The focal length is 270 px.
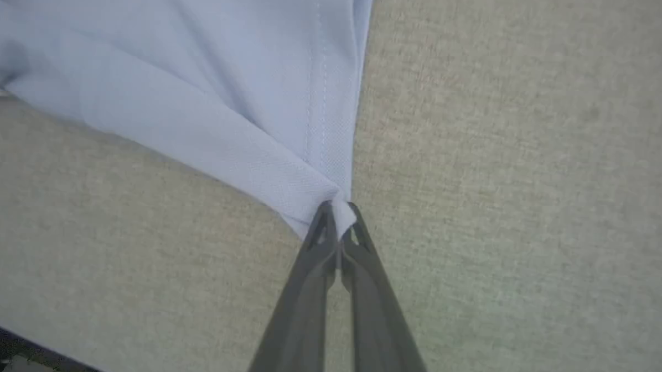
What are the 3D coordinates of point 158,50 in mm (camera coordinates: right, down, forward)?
(-75, -59, 115)

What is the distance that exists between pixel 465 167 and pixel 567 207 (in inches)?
1.69

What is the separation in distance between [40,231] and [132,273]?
0.053m

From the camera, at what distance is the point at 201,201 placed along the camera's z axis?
0.115 m

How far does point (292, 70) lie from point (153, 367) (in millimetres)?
148

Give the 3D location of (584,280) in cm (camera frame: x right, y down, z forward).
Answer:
(10.1, 3.8, 10.6)

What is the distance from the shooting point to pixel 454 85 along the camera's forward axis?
111 millimetres

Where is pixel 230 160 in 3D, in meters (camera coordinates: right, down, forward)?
(-0.041, -0.010, 0.112)

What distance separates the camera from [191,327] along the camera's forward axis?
0.118 m

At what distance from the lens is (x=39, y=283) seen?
126mm

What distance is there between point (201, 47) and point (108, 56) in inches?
1.68

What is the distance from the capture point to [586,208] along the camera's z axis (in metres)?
0.107

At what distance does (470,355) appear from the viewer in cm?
10.9

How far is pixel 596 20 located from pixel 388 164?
4.39 inches

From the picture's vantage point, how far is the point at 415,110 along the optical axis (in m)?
0.111

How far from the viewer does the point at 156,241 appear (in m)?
0.118

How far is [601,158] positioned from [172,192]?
7.03 inches

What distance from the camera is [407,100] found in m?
0.112
